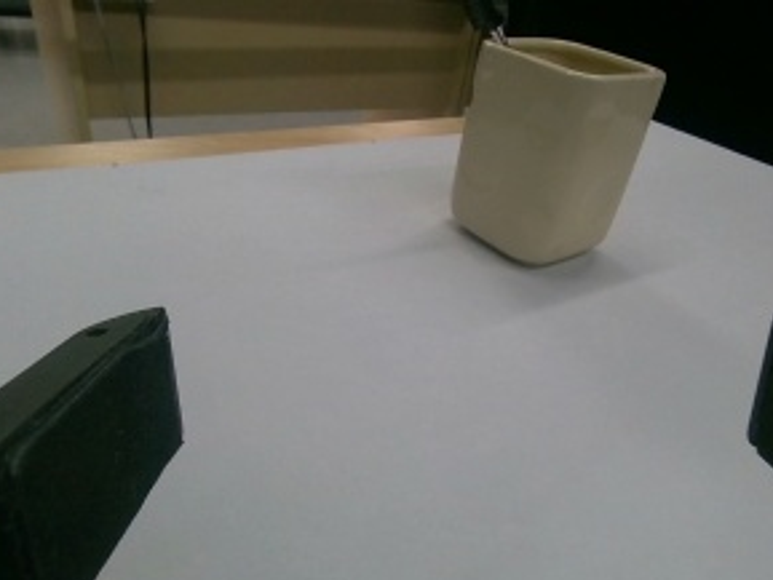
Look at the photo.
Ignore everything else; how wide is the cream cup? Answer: 98 mm.
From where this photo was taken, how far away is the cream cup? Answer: 292 mm.
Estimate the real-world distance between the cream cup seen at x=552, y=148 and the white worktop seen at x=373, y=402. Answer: 160 mm.
